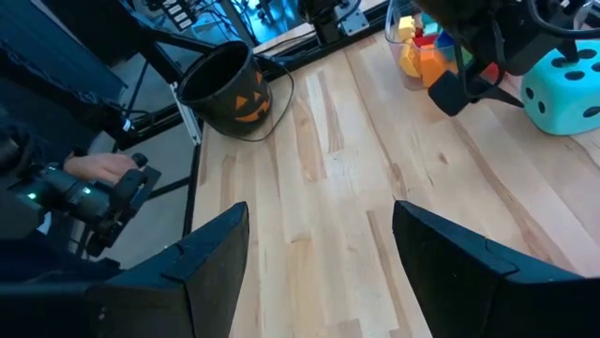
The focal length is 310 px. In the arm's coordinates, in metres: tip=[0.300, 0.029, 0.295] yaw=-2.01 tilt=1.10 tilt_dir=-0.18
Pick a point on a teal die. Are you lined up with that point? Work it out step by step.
Teal die: at (561, 84)
Going straight down, the gripper lands: below the picture
Offset right in the picture ≈ 0.204 m
Offset up in the picture ≈ 0.235 m
Picture right, in the arm's axes = (cos(yaw), sin(yaw)) = (cos(-2.01), sin(-2.01)) = (-0.425, -0.905)
Picture up, in the arm's axes = (-sin(yaw), cos(yaw)) = (0.905, -0.425)
Move = offset right × picture right + offset up × picture up = 0.204 × (-0.425, -0.905) + 0.235 × (0.905, -0.425) = (0.126, -0.284) m
Target = tip + move = (0.300, 0.029) + (0.126, -0.284) = (0.426, -0.255) m
Length of the move = √(0.126² + (-0.284)²) = 0.311 m
Lined up (within 0.02 m)? 0.311 ≥ 0.02, so no
